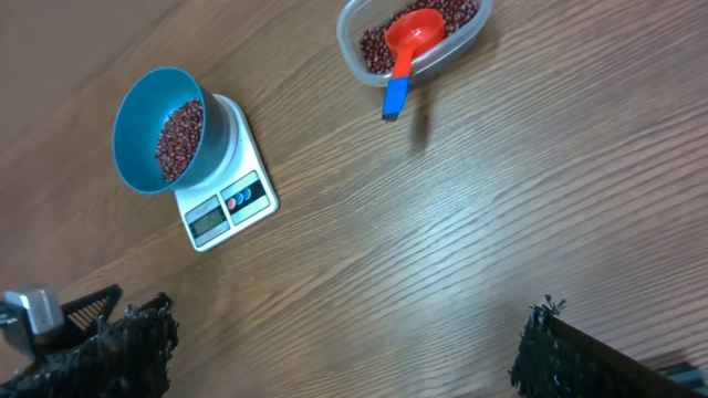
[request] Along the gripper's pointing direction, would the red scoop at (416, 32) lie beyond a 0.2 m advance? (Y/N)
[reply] Y
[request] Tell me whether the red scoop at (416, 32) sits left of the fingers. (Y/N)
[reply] N
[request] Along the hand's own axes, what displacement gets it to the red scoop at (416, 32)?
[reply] right by 0.069 m, then up by 0.073 m, then forward by 0.361 m
